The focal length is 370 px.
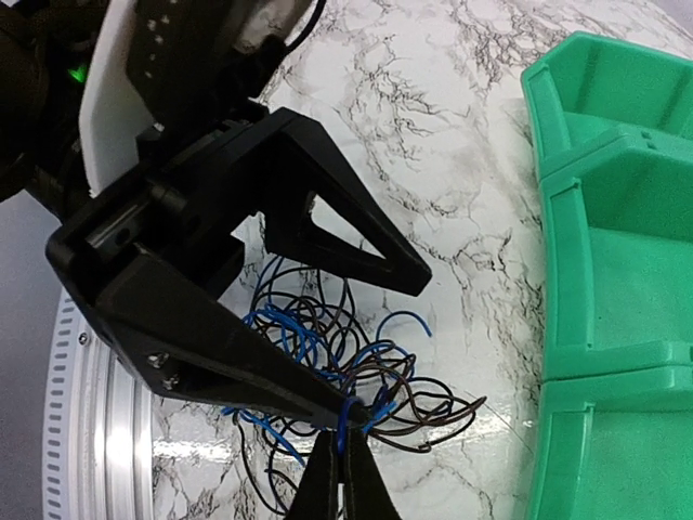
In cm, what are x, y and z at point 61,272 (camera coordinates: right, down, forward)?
(-7.6, 0.4, 8.4)

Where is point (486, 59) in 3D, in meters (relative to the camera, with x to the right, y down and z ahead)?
(0.149, -0.198, 0.318)

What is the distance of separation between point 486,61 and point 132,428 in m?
0.438

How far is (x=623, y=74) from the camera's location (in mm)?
210

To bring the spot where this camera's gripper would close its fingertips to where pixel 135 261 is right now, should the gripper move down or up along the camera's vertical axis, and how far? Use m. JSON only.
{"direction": "up", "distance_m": 0.051}

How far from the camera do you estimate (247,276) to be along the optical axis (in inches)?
9.84

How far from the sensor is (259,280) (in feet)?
0.810

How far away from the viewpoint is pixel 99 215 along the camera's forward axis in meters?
0.091

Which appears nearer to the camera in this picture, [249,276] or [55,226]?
[249,276]

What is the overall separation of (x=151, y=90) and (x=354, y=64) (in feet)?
1.069

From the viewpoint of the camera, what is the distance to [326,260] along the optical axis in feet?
0.538

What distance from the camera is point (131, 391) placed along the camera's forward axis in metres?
0.227

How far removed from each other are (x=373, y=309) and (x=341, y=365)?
3.9 centimetres

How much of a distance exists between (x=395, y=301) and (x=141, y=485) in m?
0.210

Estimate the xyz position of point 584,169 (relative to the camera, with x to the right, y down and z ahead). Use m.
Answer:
(0.137, -0.049, 0.173)

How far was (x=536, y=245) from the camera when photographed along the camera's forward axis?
0.722 ft

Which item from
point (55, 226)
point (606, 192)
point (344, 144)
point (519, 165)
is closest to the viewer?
point (606, 192)

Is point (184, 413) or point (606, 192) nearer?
point (606, 192)

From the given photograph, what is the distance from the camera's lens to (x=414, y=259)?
13.9 cm

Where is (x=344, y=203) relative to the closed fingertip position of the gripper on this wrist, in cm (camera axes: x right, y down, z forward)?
(0.2, -7.2, 4.3)

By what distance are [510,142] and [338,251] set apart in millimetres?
191

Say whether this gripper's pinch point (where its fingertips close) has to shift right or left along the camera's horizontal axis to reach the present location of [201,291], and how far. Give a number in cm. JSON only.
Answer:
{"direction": "left", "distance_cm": 3.6}

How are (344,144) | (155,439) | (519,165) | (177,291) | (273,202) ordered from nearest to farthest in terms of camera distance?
1. (177,291)
2. (273,202)
3. (155,439)
4. (519,165)
5. (344,144)

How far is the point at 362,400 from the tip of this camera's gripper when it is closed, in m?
0.108

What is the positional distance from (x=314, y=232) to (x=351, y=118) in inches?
6.88

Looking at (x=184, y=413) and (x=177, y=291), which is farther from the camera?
(x=184, y=413)

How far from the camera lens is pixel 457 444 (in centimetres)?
17.6
